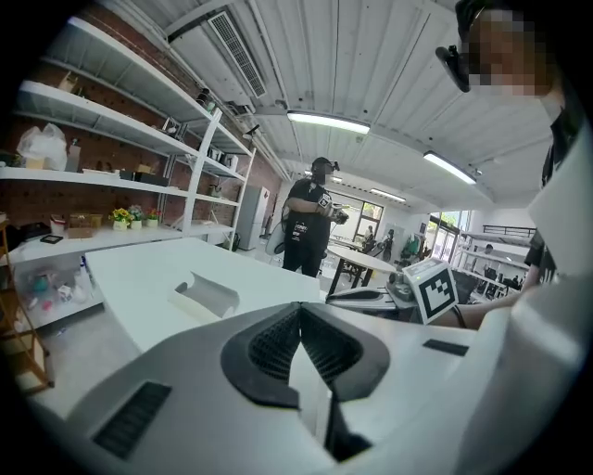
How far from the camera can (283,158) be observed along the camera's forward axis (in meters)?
3.78

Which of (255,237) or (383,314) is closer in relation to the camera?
(383,314)

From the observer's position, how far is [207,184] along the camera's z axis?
80.52 inches

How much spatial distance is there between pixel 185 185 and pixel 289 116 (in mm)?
1801

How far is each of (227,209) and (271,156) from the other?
6.141 ft

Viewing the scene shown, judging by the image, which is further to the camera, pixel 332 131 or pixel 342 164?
pixel 342 164

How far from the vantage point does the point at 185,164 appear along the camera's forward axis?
60.02 inches

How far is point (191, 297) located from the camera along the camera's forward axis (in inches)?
11.92

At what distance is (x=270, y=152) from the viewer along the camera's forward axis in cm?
323.4

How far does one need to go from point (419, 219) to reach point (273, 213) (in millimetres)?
6145

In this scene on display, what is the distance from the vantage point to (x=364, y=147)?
2493mm

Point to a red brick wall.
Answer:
(94, 149)

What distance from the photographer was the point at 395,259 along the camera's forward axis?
16.345ft

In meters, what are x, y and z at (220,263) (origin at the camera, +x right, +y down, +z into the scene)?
(-0.327, 0.119, 0.552)

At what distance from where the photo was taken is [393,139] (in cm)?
168.2

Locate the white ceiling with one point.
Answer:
[371,57]

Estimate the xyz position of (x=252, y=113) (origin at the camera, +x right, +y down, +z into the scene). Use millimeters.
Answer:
(-754, -2119, 1895)

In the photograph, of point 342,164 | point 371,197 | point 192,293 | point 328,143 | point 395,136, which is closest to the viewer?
point 192,293

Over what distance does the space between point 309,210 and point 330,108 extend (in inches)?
76.10
